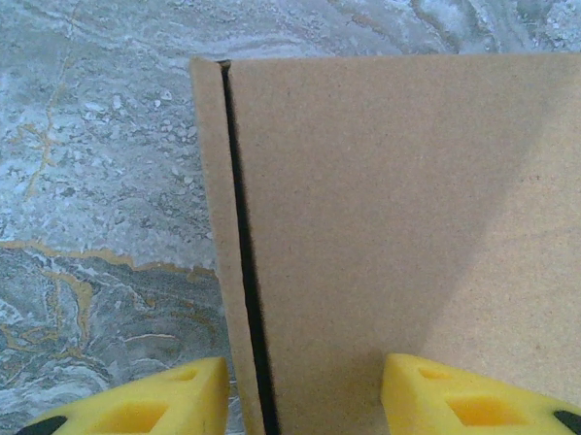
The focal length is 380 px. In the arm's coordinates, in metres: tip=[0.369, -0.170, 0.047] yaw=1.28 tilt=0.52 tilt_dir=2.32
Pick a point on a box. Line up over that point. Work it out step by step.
Box: pixel (401, 194)
Going straight down, the gripper lands at: (304, 376)
Error right in the image ≈ 0.022 m
Error up in the image ≈ 0.044 m
Image right, in the arm's axes = (cos(yaw), sin(yaw)) = (cos(1.28), sin(1.28)) = (0.287, 0.958)
Image up, in the arm's axes = (-sin(yaw), cos(yaw)) = (-0.958, 0.287)
Move = error right * image right + error up * image up = 0.022 * (0.287, 0.958) + 0.044 * (-0.958, 0.287) = (-0.036, 0.034) m
Target = tip + move = (0.369, -0.170) + (-0.036, 0.034) = (0.333, -0.136) m
Length of the move = sqrt((-0.036)^2 + 0.034^2) = 0.050 m
Lined up to begin with (within 0.02 m)? 0.050 >= 0.02, so no
